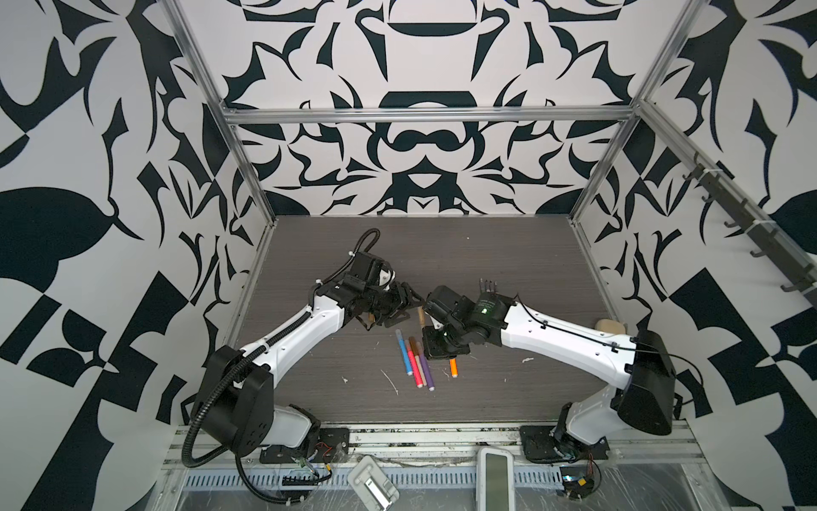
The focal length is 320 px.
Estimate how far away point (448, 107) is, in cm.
95.2
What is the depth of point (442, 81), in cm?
89.1
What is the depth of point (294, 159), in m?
1.083
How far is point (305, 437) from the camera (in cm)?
64.6
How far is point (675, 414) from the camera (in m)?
0.813
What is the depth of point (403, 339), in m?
0.910
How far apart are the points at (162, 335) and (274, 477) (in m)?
0.408
